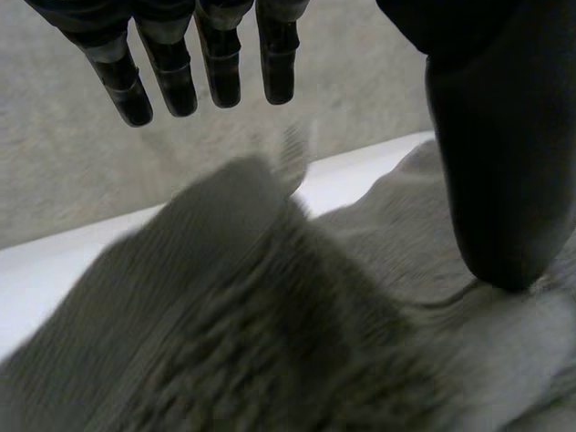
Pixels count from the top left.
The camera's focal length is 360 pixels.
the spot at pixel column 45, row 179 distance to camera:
52.6 centimetres
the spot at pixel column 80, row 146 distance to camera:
54.2 centimetres
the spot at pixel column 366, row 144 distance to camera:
81.7 centimetres
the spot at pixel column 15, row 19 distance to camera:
48.3 centimetres
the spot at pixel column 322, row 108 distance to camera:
74.3 centimetres
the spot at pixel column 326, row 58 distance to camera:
73.0 centimetres
